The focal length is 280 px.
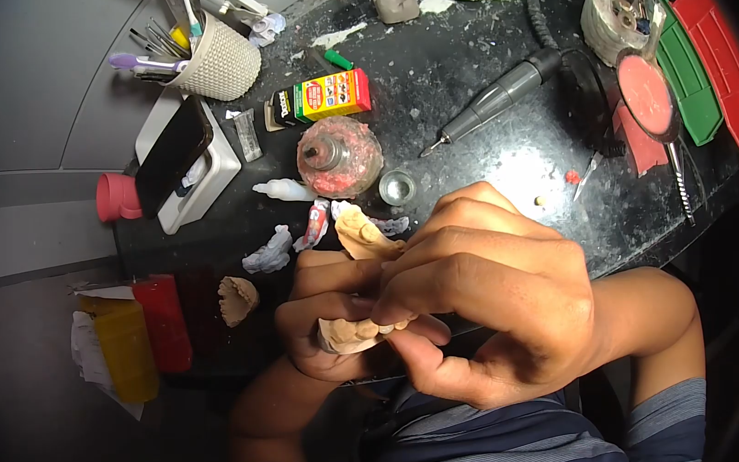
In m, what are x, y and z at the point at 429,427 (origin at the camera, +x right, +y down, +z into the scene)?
(0.085, 0.259, 0.303)

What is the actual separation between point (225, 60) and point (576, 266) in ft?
1.140

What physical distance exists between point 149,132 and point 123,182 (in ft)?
0.320

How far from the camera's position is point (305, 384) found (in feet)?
0.785

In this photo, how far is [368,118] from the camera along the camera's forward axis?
0.902ft

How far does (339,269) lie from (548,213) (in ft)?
0.683

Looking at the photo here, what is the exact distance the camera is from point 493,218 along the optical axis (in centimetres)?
11.7

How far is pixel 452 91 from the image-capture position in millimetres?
247

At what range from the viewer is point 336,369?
16.6cm

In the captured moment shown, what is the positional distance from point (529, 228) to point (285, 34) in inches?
13.93

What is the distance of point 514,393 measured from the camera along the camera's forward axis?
105 mm

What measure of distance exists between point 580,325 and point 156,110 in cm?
48.9

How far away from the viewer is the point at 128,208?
0.322 m

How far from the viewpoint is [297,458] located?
10.11 inches

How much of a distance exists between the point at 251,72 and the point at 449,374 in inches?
14.33

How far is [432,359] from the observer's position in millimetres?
125

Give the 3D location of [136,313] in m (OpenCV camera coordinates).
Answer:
(-0.315, 0.114, 0.276)

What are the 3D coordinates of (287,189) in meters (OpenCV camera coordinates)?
(-0.075, -0.038, 0.250)
